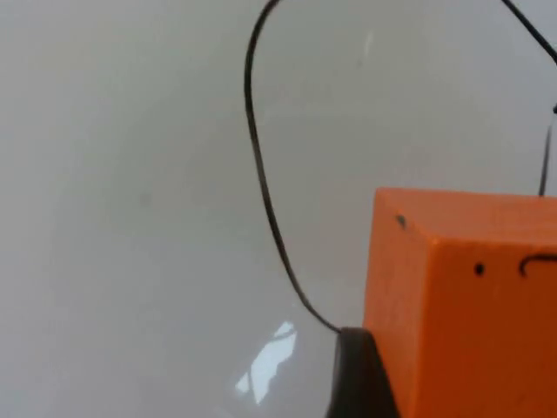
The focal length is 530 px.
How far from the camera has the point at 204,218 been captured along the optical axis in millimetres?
158

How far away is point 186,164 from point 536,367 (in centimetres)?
10.9

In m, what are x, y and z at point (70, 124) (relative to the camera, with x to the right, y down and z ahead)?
(-0.060, -0.029, 0.154)

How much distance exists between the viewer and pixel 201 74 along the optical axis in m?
0.152

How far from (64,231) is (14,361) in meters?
0.044

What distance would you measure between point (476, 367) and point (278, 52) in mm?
106

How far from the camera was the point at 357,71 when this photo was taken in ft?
0.498

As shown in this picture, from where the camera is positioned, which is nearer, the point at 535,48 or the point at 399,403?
the point at 399,403

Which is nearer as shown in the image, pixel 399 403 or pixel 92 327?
pixel 399 403

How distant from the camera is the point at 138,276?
0.527 ft

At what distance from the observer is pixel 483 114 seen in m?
0.154

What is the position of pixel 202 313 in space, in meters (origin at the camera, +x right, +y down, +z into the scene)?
(-0.023, 0.027, 0.163)

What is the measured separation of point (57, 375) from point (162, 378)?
3.2 cm

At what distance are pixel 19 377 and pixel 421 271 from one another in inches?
5.47

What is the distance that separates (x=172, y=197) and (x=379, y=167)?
6.1 centimetres

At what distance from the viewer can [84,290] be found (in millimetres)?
161

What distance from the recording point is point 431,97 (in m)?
0.153

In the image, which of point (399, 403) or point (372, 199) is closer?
point (399, 403)

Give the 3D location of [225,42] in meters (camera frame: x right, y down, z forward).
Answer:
(-0.015, -0.052, 0.151)

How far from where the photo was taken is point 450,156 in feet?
0.509

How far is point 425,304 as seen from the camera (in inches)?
3.00
